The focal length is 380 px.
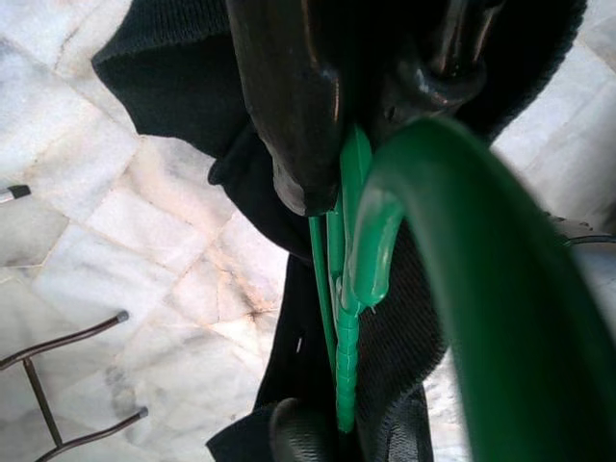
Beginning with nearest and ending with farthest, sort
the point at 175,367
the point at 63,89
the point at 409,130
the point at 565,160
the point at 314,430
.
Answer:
1. the point at 409,130
2. the point at 314,430
3. the point at 63,89
4. the point at 565,160
5. the point at 175,367

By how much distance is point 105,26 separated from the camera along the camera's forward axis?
700 millimetres

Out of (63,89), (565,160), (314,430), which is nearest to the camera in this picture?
(314,430)

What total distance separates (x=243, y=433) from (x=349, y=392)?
0.06 m

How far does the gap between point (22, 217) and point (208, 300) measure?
46.3cm

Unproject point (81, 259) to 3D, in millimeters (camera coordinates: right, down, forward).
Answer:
(-548, 52, 928)

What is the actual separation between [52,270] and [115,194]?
0.28m

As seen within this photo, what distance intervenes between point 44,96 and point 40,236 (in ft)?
1.07

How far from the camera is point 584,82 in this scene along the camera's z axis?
826mm

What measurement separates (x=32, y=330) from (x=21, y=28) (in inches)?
29.35

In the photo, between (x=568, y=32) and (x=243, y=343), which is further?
(x=243, y=343)

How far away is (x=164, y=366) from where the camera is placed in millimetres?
1119

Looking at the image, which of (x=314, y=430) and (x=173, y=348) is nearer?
(x=314, y=430)

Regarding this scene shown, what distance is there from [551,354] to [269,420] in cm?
12.6

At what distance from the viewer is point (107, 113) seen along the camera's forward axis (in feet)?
2.53

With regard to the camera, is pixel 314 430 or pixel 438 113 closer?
pixel 438 113

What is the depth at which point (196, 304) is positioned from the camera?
101.2cm

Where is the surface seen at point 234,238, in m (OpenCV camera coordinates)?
(-0.175, 0.001, 0.921)

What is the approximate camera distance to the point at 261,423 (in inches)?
5.83

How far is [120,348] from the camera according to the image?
3.531 ft

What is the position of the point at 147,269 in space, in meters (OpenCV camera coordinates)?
(-0.395, 0.077, 0.950)

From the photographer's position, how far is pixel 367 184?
6.1cm

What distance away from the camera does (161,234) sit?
2.971ft
